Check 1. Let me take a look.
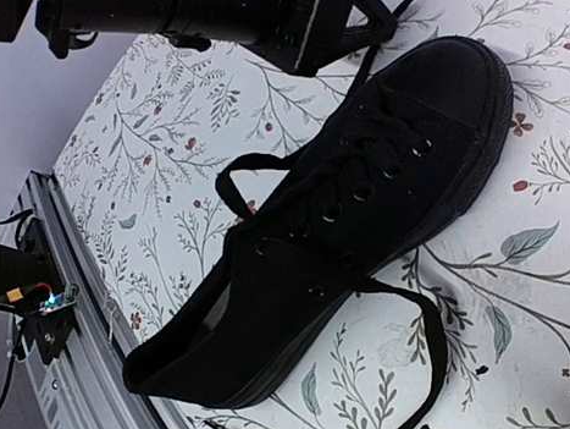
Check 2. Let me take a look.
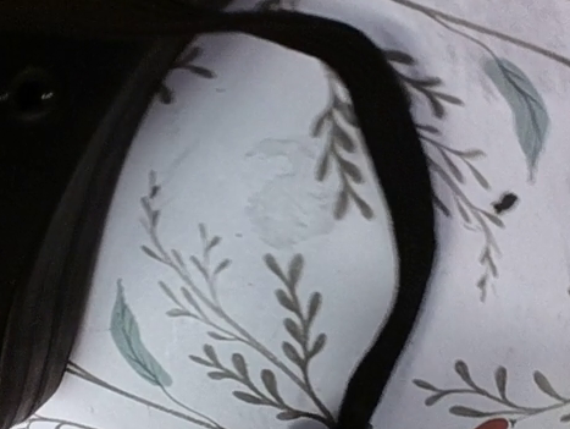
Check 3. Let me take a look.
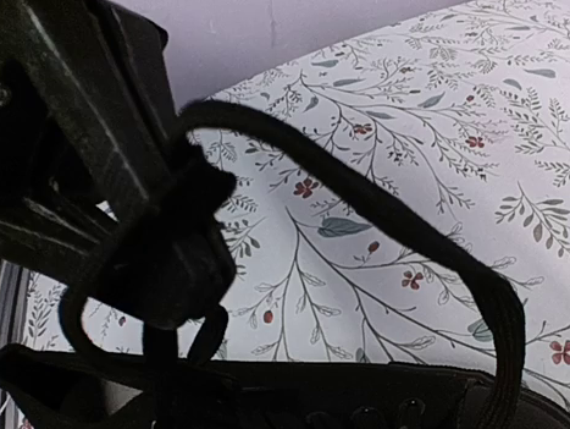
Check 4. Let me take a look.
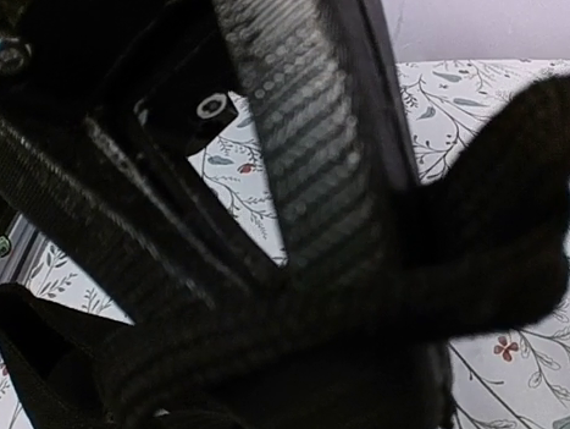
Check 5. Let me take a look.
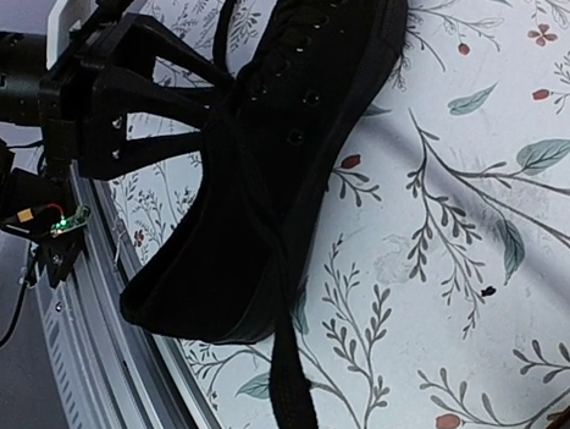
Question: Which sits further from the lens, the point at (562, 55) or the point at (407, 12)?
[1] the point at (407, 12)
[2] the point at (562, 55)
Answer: 1

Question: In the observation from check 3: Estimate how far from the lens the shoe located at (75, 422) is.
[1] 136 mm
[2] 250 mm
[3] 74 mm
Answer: 1

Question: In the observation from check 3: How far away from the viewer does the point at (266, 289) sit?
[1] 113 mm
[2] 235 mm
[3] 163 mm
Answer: 2

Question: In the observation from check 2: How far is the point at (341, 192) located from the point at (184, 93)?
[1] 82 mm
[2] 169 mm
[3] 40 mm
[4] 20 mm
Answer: 3

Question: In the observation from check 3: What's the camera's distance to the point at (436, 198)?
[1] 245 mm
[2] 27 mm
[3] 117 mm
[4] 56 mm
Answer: 1

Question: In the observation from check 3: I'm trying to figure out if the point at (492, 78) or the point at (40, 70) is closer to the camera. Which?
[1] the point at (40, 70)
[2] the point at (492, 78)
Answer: 1

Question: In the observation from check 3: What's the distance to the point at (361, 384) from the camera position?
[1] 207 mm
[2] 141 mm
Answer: 2

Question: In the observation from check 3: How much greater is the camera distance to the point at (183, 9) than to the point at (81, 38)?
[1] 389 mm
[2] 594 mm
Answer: 1

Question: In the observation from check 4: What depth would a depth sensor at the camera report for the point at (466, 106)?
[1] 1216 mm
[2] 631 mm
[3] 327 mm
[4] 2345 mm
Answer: 3

